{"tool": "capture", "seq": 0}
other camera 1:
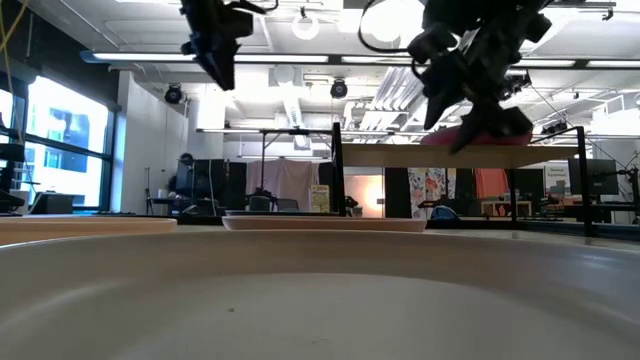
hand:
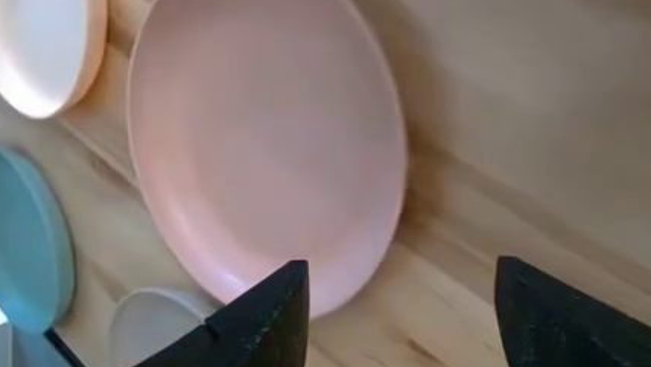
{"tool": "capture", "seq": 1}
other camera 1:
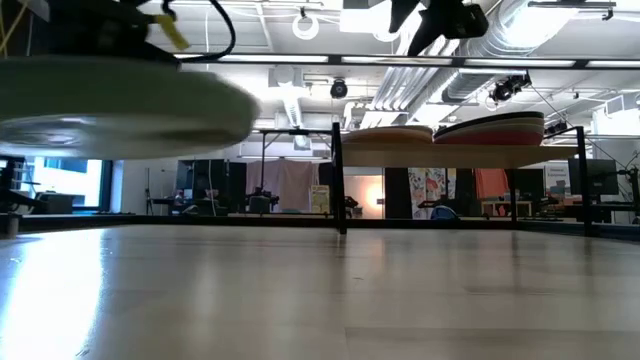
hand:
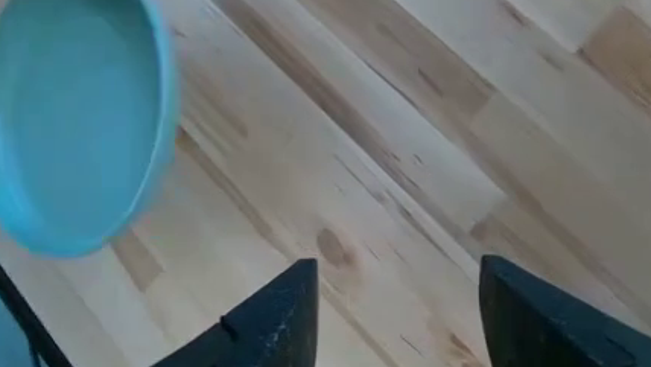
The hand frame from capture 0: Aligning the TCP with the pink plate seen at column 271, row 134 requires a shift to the left.
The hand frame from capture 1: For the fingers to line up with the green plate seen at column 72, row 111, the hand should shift 0.197 m to the left.
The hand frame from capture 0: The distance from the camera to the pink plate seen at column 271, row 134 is 0.285 m.
